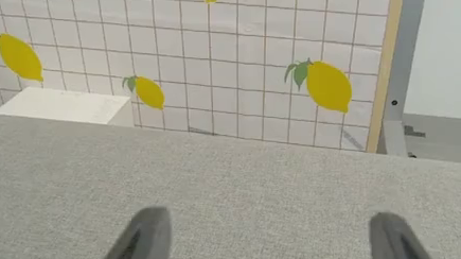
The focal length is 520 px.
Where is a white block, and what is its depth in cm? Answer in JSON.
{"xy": [40, 102], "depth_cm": 96.4}
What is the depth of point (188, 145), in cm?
42.8
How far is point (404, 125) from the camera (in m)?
1.10
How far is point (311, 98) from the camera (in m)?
0.92
